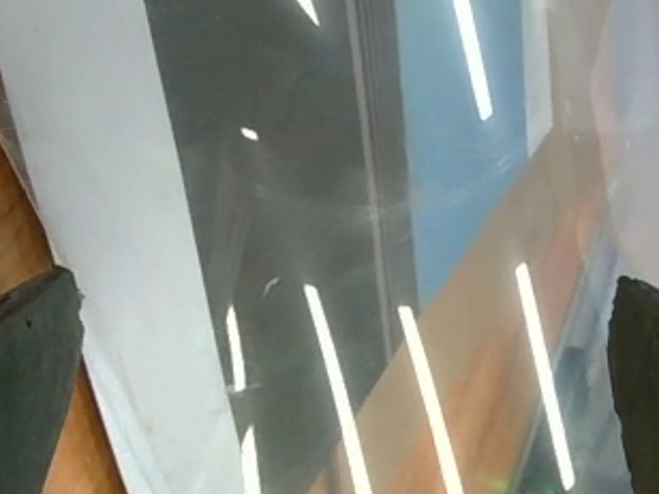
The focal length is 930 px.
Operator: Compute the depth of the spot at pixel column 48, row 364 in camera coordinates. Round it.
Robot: 13 cm
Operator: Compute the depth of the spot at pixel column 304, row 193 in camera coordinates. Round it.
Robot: 23 cm
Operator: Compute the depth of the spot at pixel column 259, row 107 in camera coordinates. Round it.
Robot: 21 cm
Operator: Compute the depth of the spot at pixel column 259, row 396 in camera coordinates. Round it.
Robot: 23 cm
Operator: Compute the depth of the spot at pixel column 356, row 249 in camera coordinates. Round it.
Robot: 27 cm
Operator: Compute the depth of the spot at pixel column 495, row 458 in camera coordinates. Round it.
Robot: 45 cm
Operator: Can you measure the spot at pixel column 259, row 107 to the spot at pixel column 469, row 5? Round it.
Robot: 14 cm
